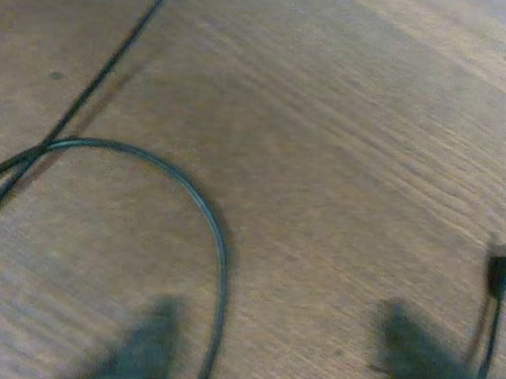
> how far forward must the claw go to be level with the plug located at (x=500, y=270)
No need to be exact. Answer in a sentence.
Only counting the approach direction, the plug located at (x=500, y=270) is forward of the fingertip plane by 10 cm.
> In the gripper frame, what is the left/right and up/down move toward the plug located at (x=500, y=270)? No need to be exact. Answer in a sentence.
The in-plane displacement from the gripper axis to the plug located at (x=500, y=270) amounts to 11 cm to the right and 7 cm down.
